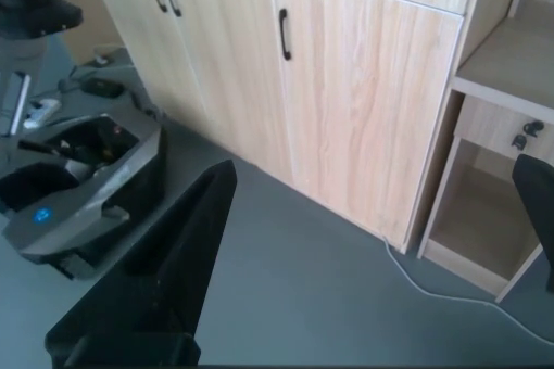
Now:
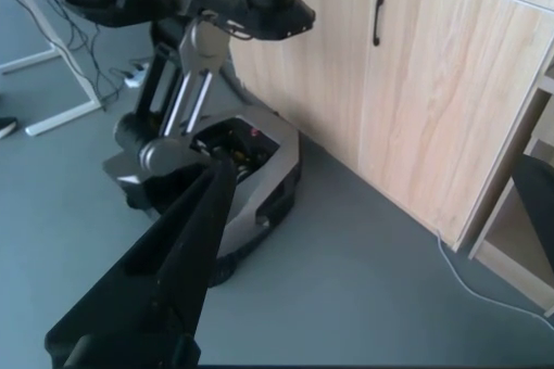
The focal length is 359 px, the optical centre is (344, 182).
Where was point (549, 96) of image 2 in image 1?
[463, 95]
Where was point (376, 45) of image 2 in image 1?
[287, 59]
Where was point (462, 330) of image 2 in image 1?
[420, 333]
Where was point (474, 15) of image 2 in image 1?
[378, 22]
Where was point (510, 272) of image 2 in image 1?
[458, 266]
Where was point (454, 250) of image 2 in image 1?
[402, 252]
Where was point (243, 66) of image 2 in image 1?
[155, 87]
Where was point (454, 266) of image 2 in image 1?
[404, 268]
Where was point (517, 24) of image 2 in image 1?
[421, 28]
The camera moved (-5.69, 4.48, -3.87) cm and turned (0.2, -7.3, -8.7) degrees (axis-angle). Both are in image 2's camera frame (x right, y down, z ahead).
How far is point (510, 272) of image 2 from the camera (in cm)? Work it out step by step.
Same point in image 1: (458, 266)
Lens distortion: small
Without the rotation = (458, 266) rotated by (-0.2, 7.3, 8.7) degrees = (496, 292)
Disparity in y = 292 - 272 = 20 px
Pixels from centre = 292 - 182 = 110 px
Depth = (focal length * move down - pixels from centre * move ahead) / disparity = (359 * 4.48 - 110 * (-3.87)) / 20 = (1608.32 - (-425.7)) / 20 = 2034.02 / 20 = 101.7 cm
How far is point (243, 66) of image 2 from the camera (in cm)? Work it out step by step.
Same point in image 1: (155, 87)
Lens distortion: small
Without the rotation = (155, 87) rotated by (-0.2, 7.3, 8.7) degrees = (225, 71)
Disparity in x = 225 - 243 = -18 px
Pixels from centre = 225 - 344 = -119 px
Depth = (focal length * move right - pixels from centre * move ahead) / disparity = (359 * (-5.69) - (-119) * (-3.87)) / (-18) = (-2042.71 - 460.53) / (-18) = -2503.24 / (-18) = 139.1 cm
